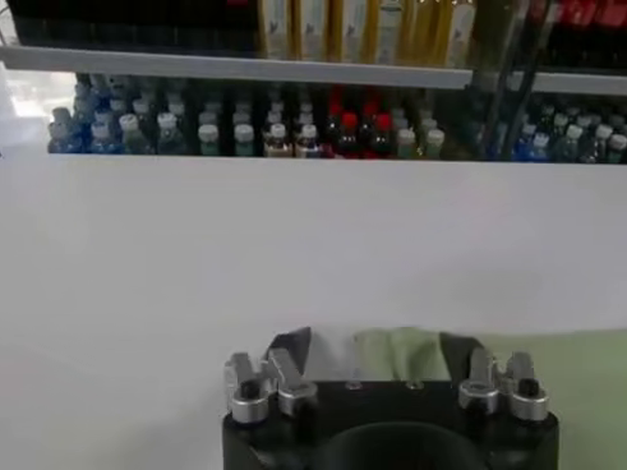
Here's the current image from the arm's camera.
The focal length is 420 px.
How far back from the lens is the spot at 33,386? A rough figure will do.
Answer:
approx. 8 inches
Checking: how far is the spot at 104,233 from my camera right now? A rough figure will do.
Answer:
approx. 12 inches
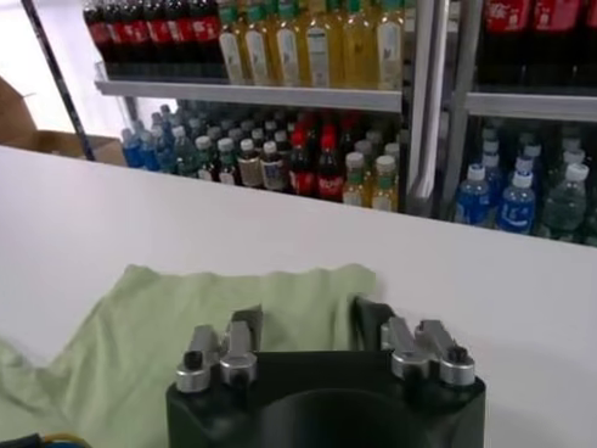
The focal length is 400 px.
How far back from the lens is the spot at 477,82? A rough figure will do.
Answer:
approx. 28 inches
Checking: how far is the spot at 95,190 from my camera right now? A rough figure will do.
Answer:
approx. 16 inches
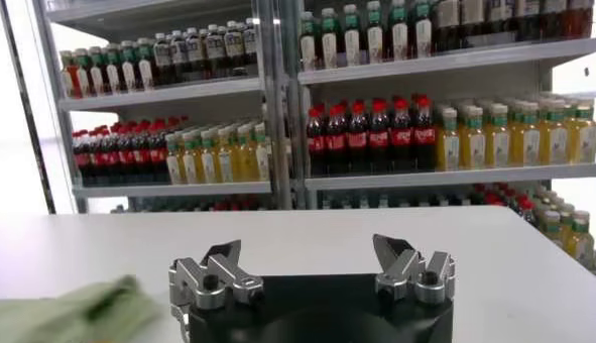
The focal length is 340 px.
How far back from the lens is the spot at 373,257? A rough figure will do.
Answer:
approx. 17 inches
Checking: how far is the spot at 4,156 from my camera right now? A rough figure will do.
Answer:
approx. 91 inches
